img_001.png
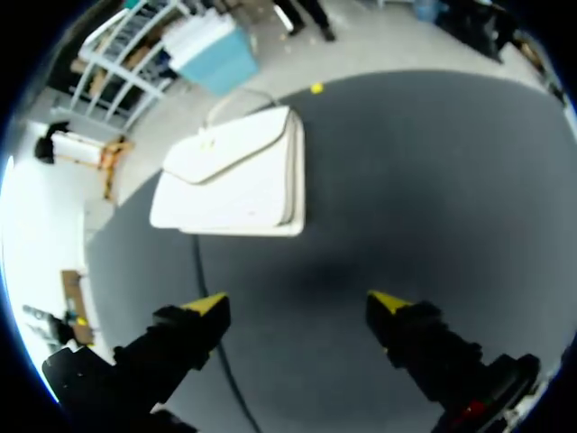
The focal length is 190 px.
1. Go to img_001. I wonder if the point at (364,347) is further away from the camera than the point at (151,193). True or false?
False
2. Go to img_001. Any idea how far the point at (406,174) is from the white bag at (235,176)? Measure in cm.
17.1 centimeters
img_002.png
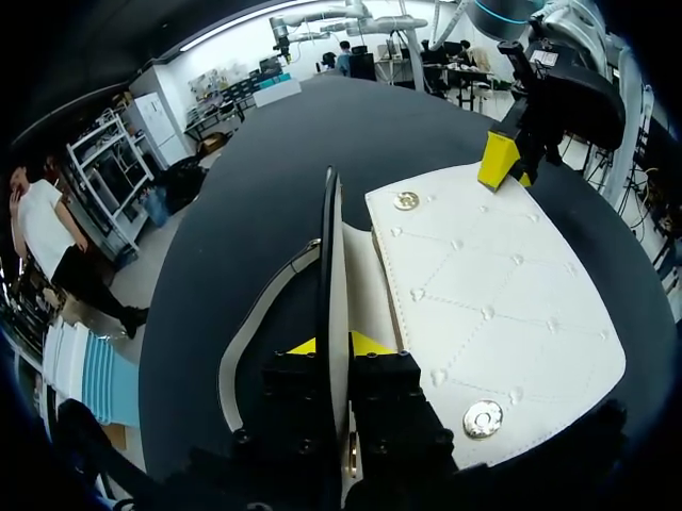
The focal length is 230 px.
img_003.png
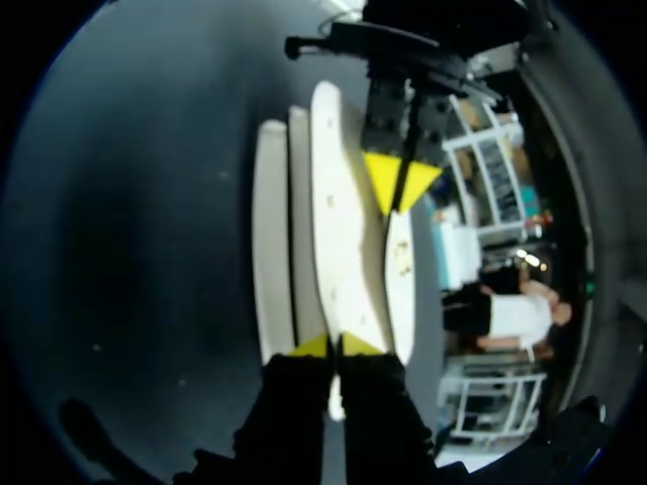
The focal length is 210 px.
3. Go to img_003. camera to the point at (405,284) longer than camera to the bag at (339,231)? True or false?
True
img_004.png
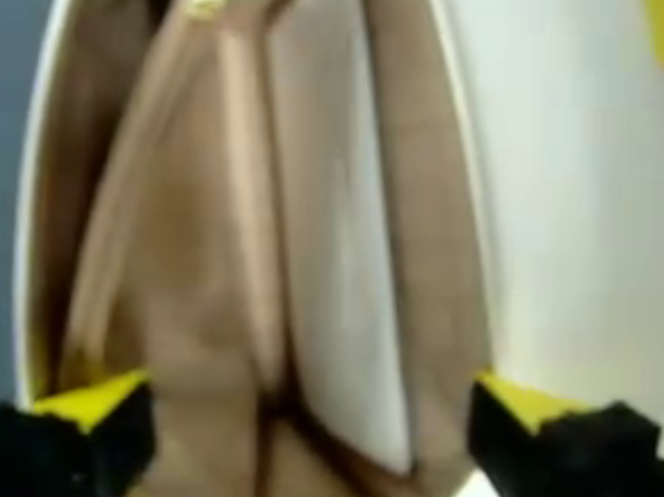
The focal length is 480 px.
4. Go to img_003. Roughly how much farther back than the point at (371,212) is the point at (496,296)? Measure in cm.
140.6 centimeters
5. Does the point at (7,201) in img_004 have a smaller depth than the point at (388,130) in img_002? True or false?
True
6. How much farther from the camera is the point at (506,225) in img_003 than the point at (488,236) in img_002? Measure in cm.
174.1 centimeters
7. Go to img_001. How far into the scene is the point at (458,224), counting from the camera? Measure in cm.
14.9 centimeters
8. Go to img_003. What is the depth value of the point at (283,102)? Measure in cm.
17.5 centimeters
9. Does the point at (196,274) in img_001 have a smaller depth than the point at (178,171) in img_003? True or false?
False
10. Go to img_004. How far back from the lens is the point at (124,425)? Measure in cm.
9.3 centimeters
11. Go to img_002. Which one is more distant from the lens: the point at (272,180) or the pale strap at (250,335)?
The point at (272,180)
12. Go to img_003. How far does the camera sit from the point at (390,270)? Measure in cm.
14.4 centimeters
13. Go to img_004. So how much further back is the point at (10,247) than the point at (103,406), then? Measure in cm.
8.1 centimeters
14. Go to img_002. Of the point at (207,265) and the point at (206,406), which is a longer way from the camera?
The point at (207,265)
